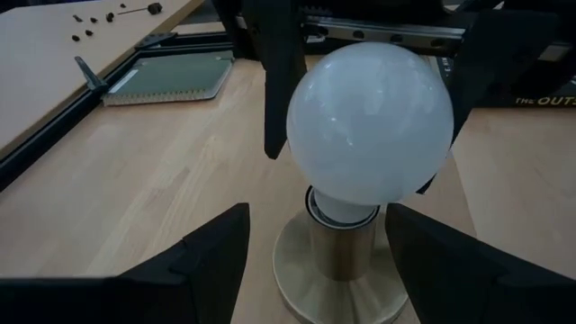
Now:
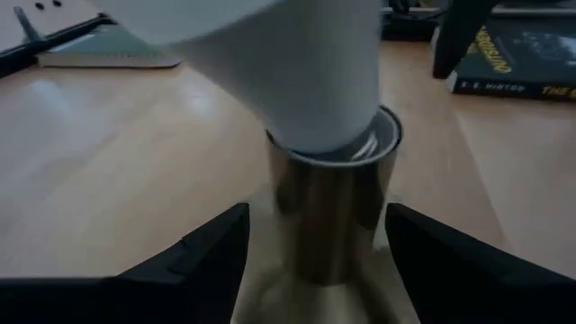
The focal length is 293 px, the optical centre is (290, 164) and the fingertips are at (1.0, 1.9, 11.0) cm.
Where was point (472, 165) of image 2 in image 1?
[457, 177]
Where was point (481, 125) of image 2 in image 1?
[467, 142]
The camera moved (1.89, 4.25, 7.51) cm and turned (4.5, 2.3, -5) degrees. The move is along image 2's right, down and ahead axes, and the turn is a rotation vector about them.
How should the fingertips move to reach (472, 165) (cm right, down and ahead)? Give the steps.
In image 1: (457, 177)
Lens distortion: small
With the camera's turn undone = (457, 177) rotated by (-4.5, -2.3, 5) degrees = (440, 213)
Disparity in y = 213 - 165 = 48 px
Pixels from centre = 213 - 164 = 49 px
Depth = (focal length × move down - pixels from centre × move ahead) / disparity = (293 × 4.25 - 49 × 7.51) / 48 = (1245.25 - 367.99) / 48 = 877.26 / 48 = 18.3 cm
Right of the camera ≈ 11.5 cm
Down from the camera ≈ 0.0 cm
Offset = (right, down, depth) - fingertips = (11.5, 0.0, 18.3) - (1.0, 1.9, 11.0) = (10.5, -1.9, 7.3) cm
If I closed now, would that point be between the fingertips? no
